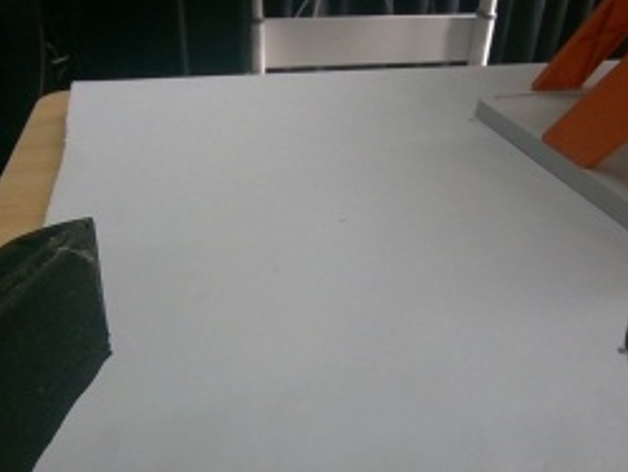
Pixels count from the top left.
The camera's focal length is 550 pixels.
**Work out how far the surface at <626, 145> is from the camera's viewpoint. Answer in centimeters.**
30.2 cm

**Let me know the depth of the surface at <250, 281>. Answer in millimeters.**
215 mm

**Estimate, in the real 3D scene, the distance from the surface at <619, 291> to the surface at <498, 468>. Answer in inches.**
4.0 in

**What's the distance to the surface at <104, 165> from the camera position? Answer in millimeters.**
297 mm

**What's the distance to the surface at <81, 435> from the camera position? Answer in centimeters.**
15.5 cm

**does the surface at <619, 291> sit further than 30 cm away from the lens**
No

